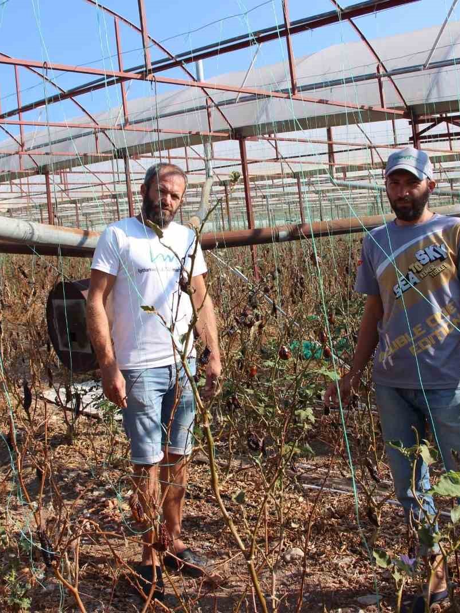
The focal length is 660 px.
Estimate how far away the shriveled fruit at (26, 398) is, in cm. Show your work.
Endpoints: (27, 381), (27, 417)
Real size ≈ 10.7 cm
Size in the image = 417 − 381 = 36 px
Distance = focal length × real size ÷ size in the image = 660 × 10.7 ÷ 36 = 196.2 cm
